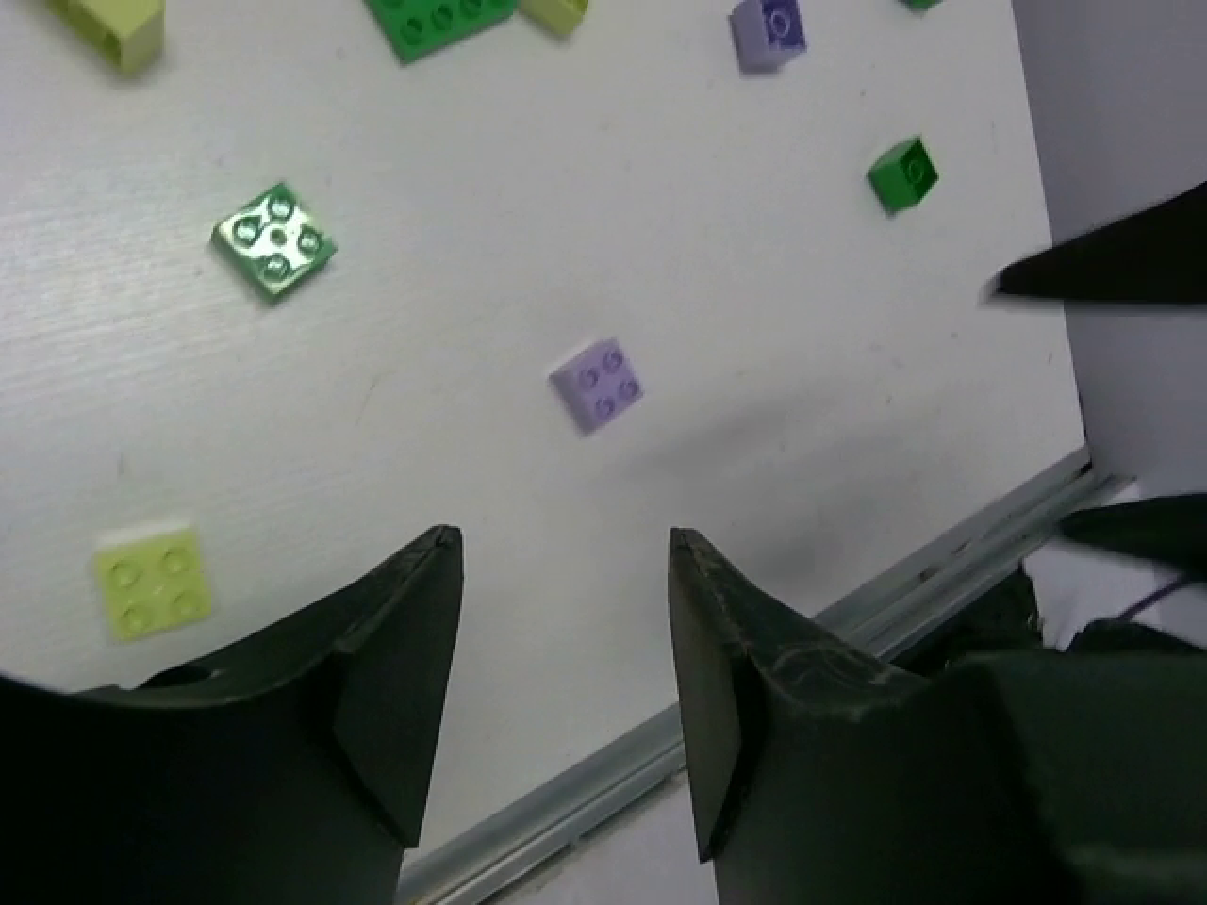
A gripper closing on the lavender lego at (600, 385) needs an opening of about 37 millimetres.
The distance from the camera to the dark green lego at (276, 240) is 278 millimetres.
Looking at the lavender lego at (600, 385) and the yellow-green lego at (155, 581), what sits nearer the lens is the yellow-green lego.
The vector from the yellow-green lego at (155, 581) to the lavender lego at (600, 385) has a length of 199 millimetres.
